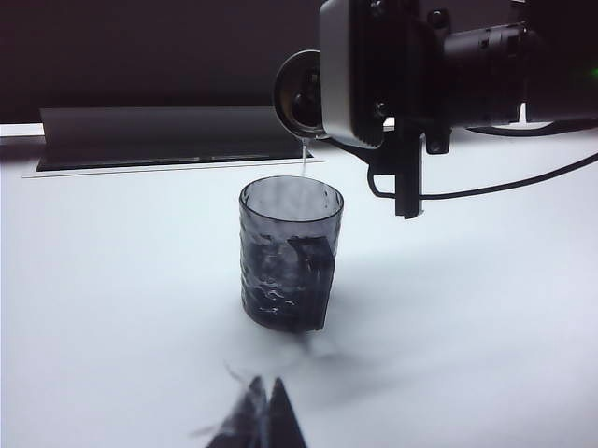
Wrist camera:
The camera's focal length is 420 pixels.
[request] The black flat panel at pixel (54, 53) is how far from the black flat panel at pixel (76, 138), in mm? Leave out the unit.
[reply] 111
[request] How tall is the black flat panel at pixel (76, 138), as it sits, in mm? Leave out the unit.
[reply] 50
